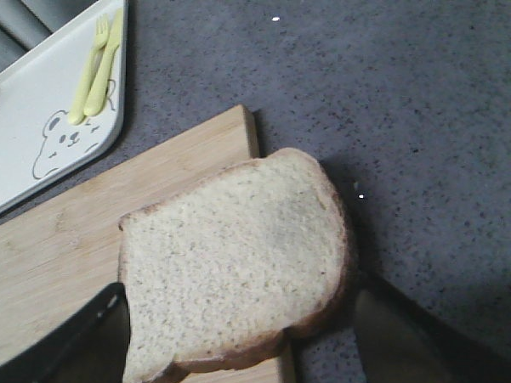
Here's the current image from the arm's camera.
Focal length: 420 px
* **the bread depth (from camera):** 21 cm.
